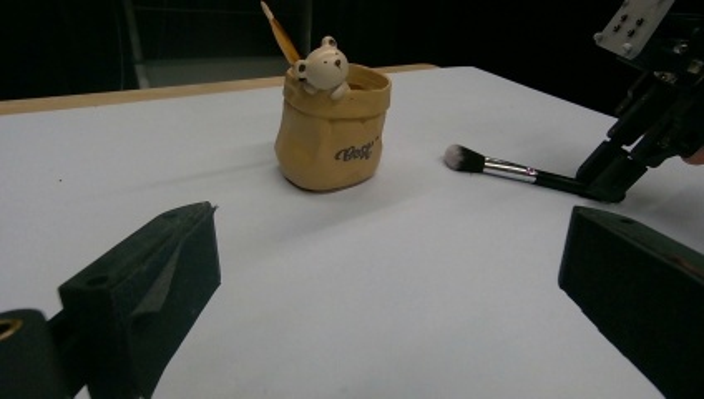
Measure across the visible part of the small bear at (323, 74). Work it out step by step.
Actual size ≈ 3.2 cm
Edges: (306, 90), (344, 56)
Size in the image = √((344 − 306)² + (90 − 56)²) = 51 px
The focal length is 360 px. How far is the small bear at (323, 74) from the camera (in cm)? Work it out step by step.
Distance from the camera = focal length × actual size ÷ size in the image = 360 × 3.2 ÷ 51 = 22.6 cm
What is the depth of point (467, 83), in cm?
57.4
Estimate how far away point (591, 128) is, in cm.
45.9
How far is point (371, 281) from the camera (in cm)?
20.4
